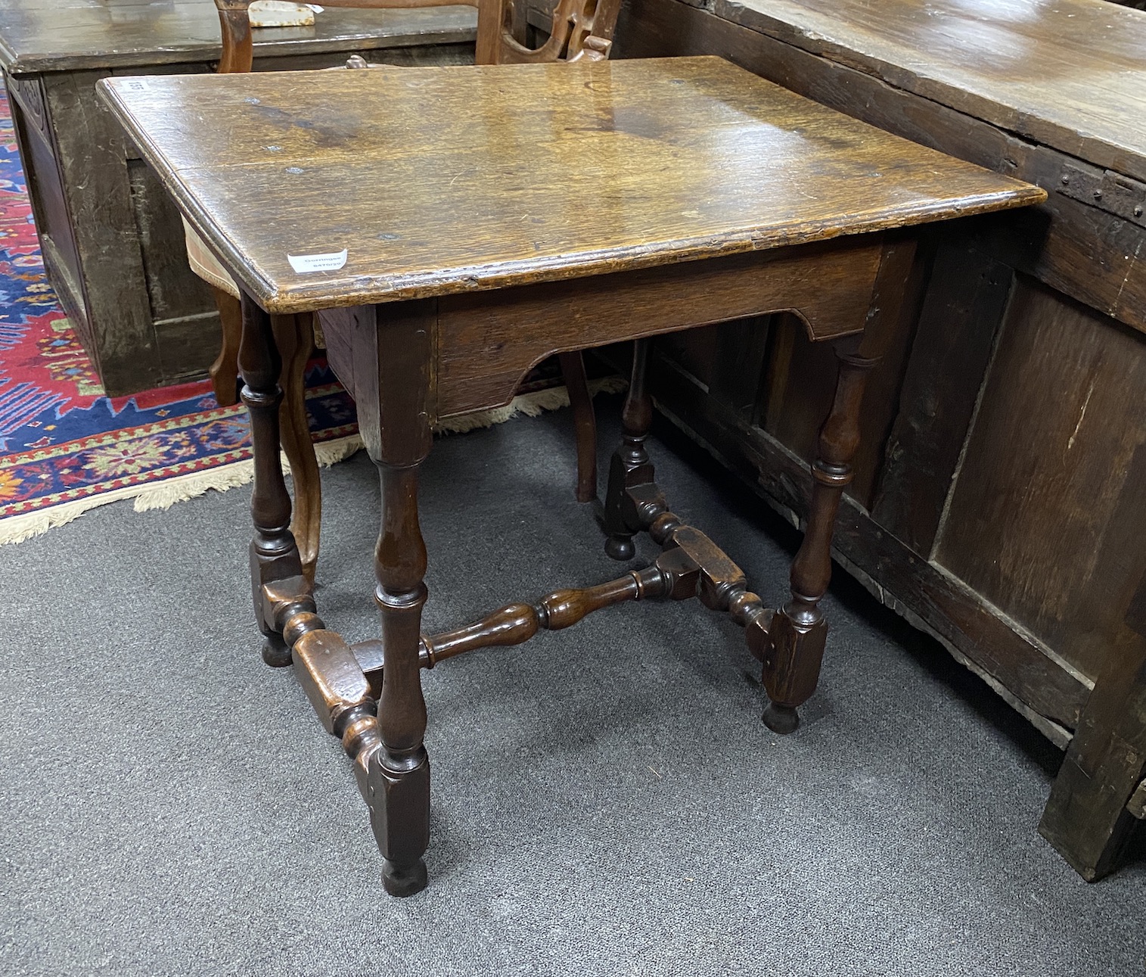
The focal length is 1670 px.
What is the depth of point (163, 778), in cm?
204.5
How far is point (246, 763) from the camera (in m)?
2.075
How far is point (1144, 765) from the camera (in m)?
1.910
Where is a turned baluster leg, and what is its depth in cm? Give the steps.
Location: (399, 571)
Endpoints: (394, 305), (404, 892)
Span in pixels = sqrt((404 - 394)^2 + (892 - 305)^2) = 587 px
Real span ≈ 60.6 cm
Distance from the camera = focal length * real span / span in pixels = 1670 * 60.6 / 587 = 172.4 cm
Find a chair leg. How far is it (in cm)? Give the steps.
Location: (298, 436)
Endpoints: (289, 316), (312, 583)
Span in pixels = sqrt((312 - 289)^2 + (583 - 316)^2) = 268 px
Real span ≈ 36.6 cm
Distance from the camera = focal length * real span / span in pixels = 1670 * 36.6 / 268 = 228.1 cm
